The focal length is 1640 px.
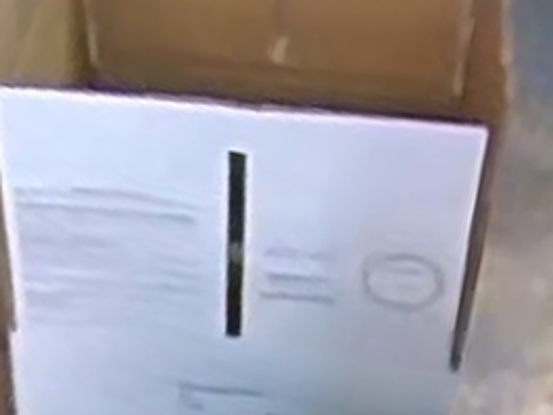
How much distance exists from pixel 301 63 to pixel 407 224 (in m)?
0.208

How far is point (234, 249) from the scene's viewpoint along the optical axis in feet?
1.938

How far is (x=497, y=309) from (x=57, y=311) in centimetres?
22.9

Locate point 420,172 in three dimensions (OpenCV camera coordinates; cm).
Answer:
(4.9, -1.2, 55.6)

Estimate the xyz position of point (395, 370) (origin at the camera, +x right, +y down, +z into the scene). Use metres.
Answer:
(0.045, 0.062, 0.624)

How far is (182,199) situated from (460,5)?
0.208 m

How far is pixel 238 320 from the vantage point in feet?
2.019

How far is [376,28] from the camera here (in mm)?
744

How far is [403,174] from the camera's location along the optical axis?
1.830 ft

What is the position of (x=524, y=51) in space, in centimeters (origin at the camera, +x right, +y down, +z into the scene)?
(13.9, -8.7, 90.9)

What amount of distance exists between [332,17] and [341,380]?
0.189m

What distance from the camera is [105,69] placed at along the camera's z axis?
77.5 cm

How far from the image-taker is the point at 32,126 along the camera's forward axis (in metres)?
0.559

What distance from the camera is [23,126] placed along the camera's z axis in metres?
0.560

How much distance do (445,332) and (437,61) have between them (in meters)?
0.185

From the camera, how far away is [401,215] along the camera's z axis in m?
0.571

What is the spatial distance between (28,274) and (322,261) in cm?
10.9

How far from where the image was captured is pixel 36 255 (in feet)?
1.977
